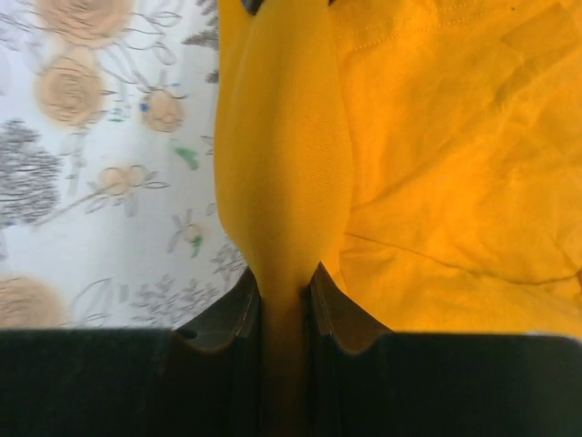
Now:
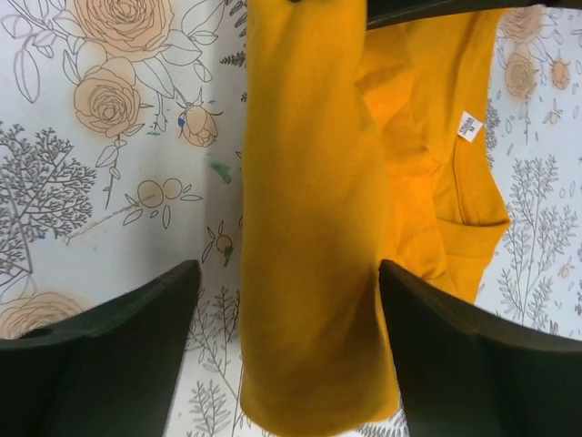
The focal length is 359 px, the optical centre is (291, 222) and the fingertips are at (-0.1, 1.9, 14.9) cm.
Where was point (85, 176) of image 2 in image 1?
[51, 164]
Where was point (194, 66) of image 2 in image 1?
[156, 49]
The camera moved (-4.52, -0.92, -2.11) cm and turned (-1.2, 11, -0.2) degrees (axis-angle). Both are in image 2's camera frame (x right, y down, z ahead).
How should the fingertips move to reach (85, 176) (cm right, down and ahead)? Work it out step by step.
Match in image 1: (51, 164)
Lens distortion: small
Without the rotation = (51, 164) rotated by (1.2, -11, 0.2) degrees = (-66, 144)
Parallax in x = -66 - 85 = -151 px
Pixels from centre = -66 - 291 = -357 px
Depth = (focal length * move right - pixels from centre * move ahead) / parallax = (359 * (-4.52) - (-357) * (-2.11)) / (-151) = (-1622.68 - 753.27) / (-151) = -2375.95 / (-151) = 15.7 cm
Right of the camera = (x - centre x) * depth / focal length = (85 - 291) * 15.7 / 359 = -9.0 cm
Down from the camera = (y - centre y) * depth / focal length = (176 - 222) * 15.7 / 359 = -2.0 cm
Offset = (right, down, depth) - fingertips = (-9.0, -2.0, 15.7) - (-0.1, 1.9, 14.9) = (-8.9, -3.9, 0.8) cm
If I closed now, would that point be between the fingertips? no
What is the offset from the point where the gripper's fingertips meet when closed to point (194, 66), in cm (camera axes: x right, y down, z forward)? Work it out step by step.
Match in image 1: (156, 49)
Lens distortion: small
Without the rotation = (156, 49) rotated by (1.2, -11, 0.2) degrees = (69, 21)
Parallax in x = 69 - 194 = -125 px
Pixels from centre = 69 - 291 = -222 px
Depth = (focal length * move right - pixels from centre * move ahead) / parallax = (359 * (-4.52) - (-222) * (-2.11)) / (-125) = (-1622.68 - 468.42) / (-125) = -2091.1 / (-125) = 16.7 cm
Right of the camera = (x - centre x) * depth / focal length = (194 - 291) * 16.7 / 359 = -4.5 cm
Down from the camera = (y - centre y) * depth / focal length = (66 - 222) * 16.7 / 359 = -7.3 cm
Offset = (right, down, depth) - fingertips = (-4.5, -7.3, 16.7) - (-0.1, 1.9, 14.9) = (-4.4, -9.2, 1.8) cm
If I closed now, would that point be between the fingertips? no
